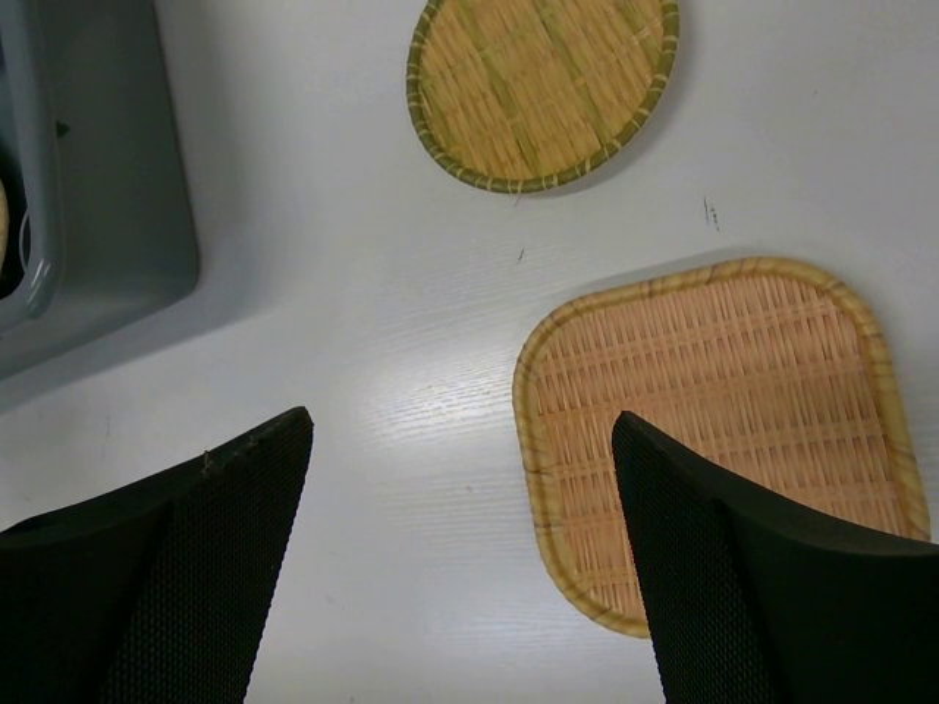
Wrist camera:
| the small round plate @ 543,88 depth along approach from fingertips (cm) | 28.2 |
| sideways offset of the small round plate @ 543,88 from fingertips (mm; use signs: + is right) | +43 |
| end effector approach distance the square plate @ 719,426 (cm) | 9.3 |
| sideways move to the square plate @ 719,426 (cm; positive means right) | +13.7 |
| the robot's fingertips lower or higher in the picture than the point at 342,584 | higher |
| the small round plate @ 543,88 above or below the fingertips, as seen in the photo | above |
